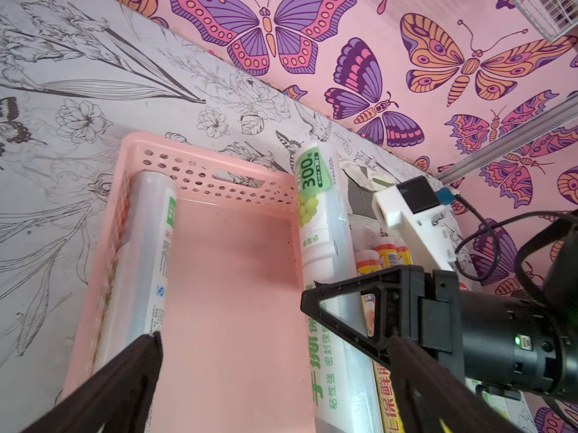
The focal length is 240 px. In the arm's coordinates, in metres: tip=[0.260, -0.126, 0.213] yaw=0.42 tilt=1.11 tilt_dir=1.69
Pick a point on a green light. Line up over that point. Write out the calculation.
Green light: pixel (517, 340)
Where the gripper would land: (175, 364)
Gap right in the image ≈ 0.157 m
Gap up in the image ≈ 0.008 m
Image right, in the arm's axes = (cos(yaw), sin(yaw)) = (cos(0.42), sin(0.42)) = (0.913, 0.408)
Image up, in the arm's axes = (-sin(yaw), cos(yaw)) = (-0.408, 0.913)
Move = gap right * image right + gap up * image up = 0.157 * (0.913, 0.408) + 0.008 * (-0.408, 0.913) = (0.140, 0.071) m
New position = tip + move = (0.260, -0.126) + (0.140, 0.071) = (0.400, -0.055) m
Distance to move = sqrt(0.140^2 + 0.071^2) = 0.157 m
Lined up already (within 0.02 m)? 0.157 >= 0.02, so no
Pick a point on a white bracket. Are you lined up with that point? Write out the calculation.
White bracket: pixel (413, 224)
Where the gripper would land: (175, 364)
Gap right in the image ≈ 0.115 m
Gap up in the image ≈ 0.080 m
Image right, in the arm's axes = (cos(yaw), sin(yaw)) = (cos(0.42), sin(0.42)) = (0.913, 0.408)
Image up, in the arm's axes = (-sin(yaw), cos(yaw)) = (-0.408, 0.913)
Move = gap right * image right + gap up * image up = 0.115 * (0.913, 0.408) + 0.080 * (-0.408, 0.913) = (0.072, 0.120) m
New position = tip + move = (0.260, -0.126) + (0.072, 0.120) = (0.332, -0.006) m
Distance to move = sqrt(0.072^2 + 0.120^2) = 0.140 m
Lined up (within 0.02 m)? 0.140 >= 0.02, so no
